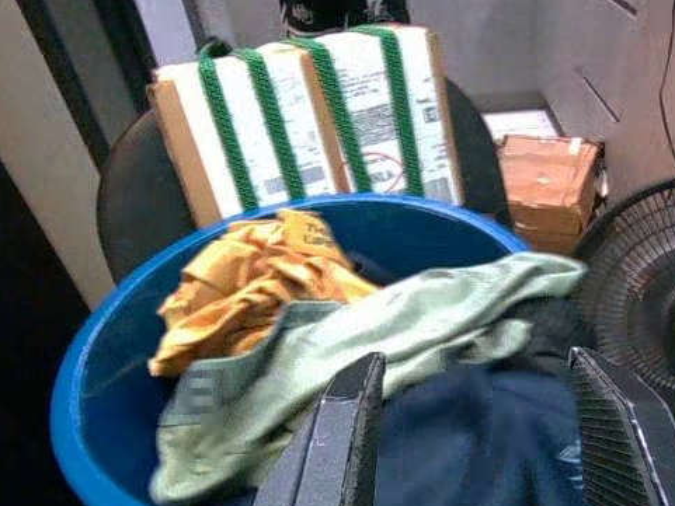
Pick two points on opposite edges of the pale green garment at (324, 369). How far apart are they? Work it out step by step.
Actual size ≈ 24.9 cm
Opposite edges: (159, 454), (548, 254)
Apparent size = √((548 − 159)² + (454 − 254)²) = 437 px
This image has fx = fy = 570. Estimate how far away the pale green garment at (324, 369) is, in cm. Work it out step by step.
Depth = focal length × actual size / apparent size = 570 × 24.9 / 437 = 32.5 cm
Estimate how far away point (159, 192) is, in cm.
55.5
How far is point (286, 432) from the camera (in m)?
0.301
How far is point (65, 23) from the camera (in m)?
0.842
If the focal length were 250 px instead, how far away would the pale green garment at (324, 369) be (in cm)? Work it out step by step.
Depth = focal length × actual size / apparent size = 250 × 24.9 / 437 = 14.2 cm
